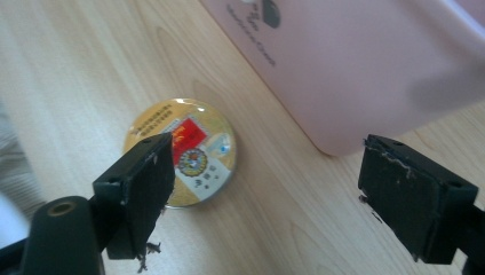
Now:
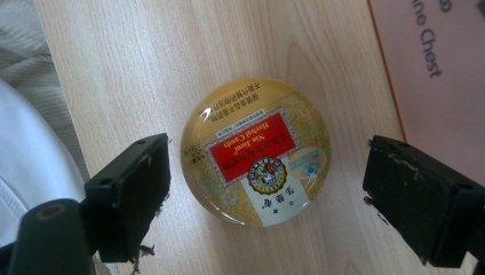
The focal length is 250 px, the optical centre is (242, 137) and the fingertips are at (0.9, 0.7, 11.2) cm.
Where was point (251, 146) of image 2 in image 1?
[176, 145]
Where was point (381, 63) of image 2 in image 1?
[258, 77]
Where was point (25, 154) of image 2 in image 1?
out of view
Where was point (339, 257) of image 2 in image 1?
[280, 220]
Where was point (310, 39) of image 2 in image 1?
[206, 75]
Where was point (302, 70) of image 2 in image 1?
[205, 94]
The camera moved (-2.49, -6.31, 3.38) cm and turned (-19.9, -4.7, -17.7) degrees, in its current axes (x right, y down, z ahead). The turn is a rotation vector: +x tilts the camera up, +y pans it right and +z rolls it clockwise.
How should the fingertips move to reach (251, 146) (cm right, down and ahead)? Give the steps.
Match in image 1: (176, 145)
Lens distortion: small
Without the rotation = (176, 145) rotated by (19.9, 4.7, 17.7) degrees = (208, 39)
Shift in y = 39 − 146 = -107 px
Pixels from centre = 39 − 137 = -98 px
Depth = (focal length × move down − pixels from centre × move ahead) ÷ shift = (250 × (-6.31) − (-98) × 3.38) ÷ (-107) = (-1577.5 − (-331.24)) ÷ (-107) = -1246.26 ÷ (-107) = 11.6 cm
Right of the camera = (x − centre x) × depth ÷ focal length = (251 − 242) × 11.6 ÷ 250 = 0.4 cm
Down from the camera = (y − centre y) × depth ÷ focal length = (146 − 137) × 11.6 ÷ 250 = 0.4 cm
From the fingertips = (right, down, depth) − fingertips = (0.4, 0.4, 11.6) − (0.9, 0.7, 11.2) = (-0.5, -0.3, 0.4) cm
Between the fingers? maybe
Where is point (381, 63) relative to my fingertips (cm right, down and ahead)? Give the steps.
Match in image 1: (258, 77)
Lens distortion: small
Without the rotation = (258, 77) rotated by (19.9, 4.7, 17.7) degrees = (318, -15)
Shift in y = -15 − 63 = -78 px
Pixels from centre = -15 − 137 = -152 px
Depth = (focal length × move down − pixels from centre × move ahead) ÷ shift = (250 × (-6.31) − (-152) × 3.38) ÷ (-78) = (-1577.5 − (-513.76)) ÷ (-78) = -1063.74 ÷ (-78) = 13.6 cm
Right of the camera = (x − centre x) × depth ÷ focal length = (381 − 242) × 13.6 ÷ 250 = 7.6 cm
Down from the camera = (y − centre y) × depth ÷ focal length = (63 − 137) × 13.6 ÷ 250 = -4.0 cm
From the fingertips = (right, down, depth) − fingertips = (7.6, -4.0, 13.6) − (0.9, 0.7, 11.2) = (6.7, -4.7, 2.4) cm
Between the fingers? no
